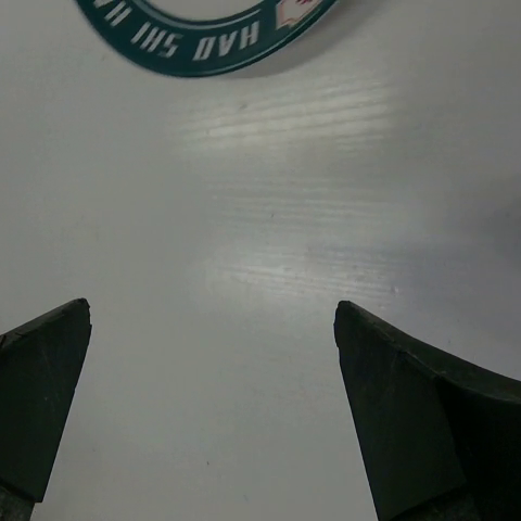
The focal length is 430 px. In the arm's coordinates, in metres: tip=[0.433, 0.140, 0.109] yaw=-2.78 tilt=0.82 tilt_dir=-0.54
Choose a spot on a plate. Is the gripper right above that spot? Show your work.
Plate: at (167, 43)
Going straight down, the gripper lands at: (306, 259)
Offset right in the image ≈ -0.069 m
Offset up in the image ≈ 0.104 m
Image right, in the arm's axes = (cos(yaw), sin(yaw)) = (cos(-2.78), sin(-2.78)) = (-0.935, -0.354)
Image up, in the arm's axes = (-sin(yaw), cos(yaw)) = (0.354, -0.935)
Move = offset right × image right + offset up × image up = -0.069 × (-0.935, -0.354) + 0.104 × (0.354, -0.935) = (0.101, -0.073) m
New position = tip + move = (0.433, 0.140) + (0.101, -0.073) = (0.534, 0.067) m
Distance to move = √(0.101² + (-0.073)²) = 0.125 m
Lined up (within 0.02 m)? 0.125 ≥ 0.02, so no
